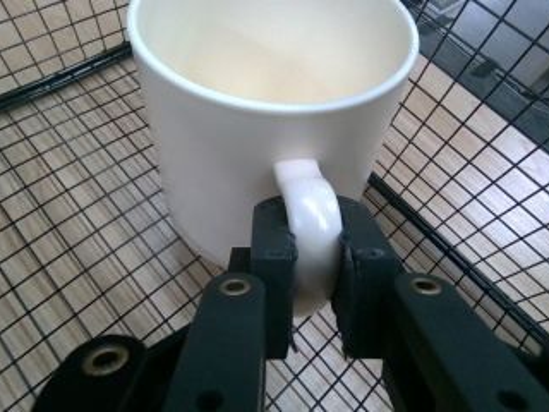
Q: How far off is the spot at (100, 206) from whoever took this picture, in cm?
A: 18.1 centimetres, roughly.
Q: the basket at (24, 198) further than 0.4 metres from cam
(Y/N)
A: N
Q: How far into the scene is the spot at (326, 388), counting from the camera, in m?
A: Somewhere near 0.157 metres.
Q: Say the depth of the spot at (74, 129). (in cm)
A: Roughly 20.0 centimetres.
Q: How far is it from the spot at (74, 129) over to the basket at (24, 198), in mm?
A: Best guess: 45 millimetres.
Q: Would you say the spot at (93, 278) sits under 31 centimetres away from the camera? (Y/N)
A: Y
